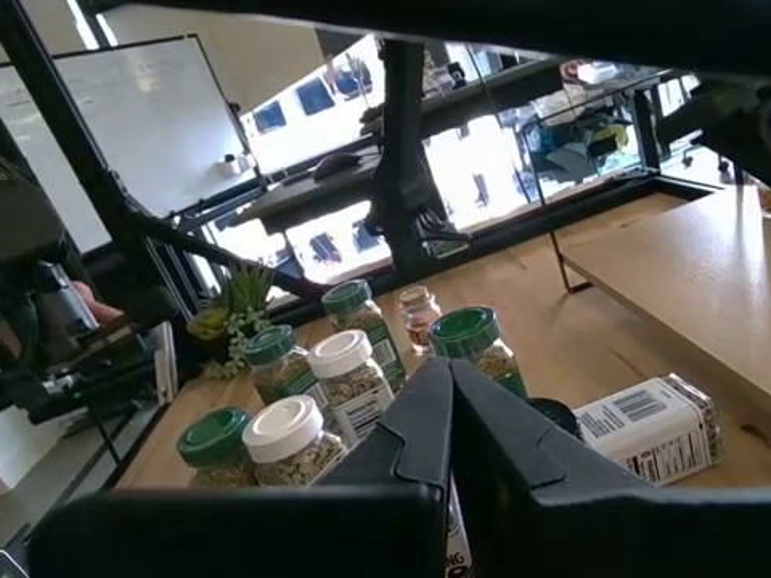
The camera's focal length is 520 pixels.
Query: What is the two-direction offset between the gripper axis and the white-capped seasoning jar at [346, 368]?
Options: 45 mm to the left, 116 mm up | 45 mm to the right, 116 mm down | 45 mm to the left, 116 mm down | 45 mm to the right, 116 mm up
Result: 45 mm to the left, 116 mm down
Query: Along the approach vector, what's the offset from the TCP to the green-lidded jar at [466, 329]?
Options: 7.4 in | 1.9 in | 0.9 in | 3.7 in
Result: 7.4 in
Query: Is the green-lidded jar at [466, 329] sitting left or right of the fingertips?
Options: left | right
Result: right
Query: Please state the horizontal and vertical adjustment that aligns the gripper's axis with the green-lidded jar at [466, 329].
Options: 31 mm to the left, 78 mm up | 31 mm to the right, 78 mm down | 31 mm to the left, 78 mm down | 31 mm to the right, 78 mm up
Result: 31 mm to the right, 78 mm down
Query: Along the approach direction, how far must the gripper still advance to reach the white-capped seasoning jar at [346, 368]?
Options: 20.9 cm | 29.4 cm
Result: 20.9 cm
